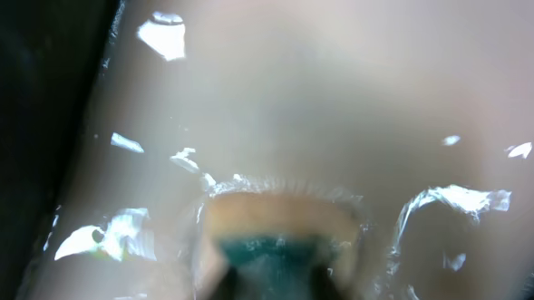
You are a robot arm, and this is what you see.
Input: Distance of the sponge at pixel x=276, y=249 from the gripper fingertips? Use a full sentence.
Output: The straight-line distance between the gripper tips and the sponge at pixel x=276, y=249 is 6mm.
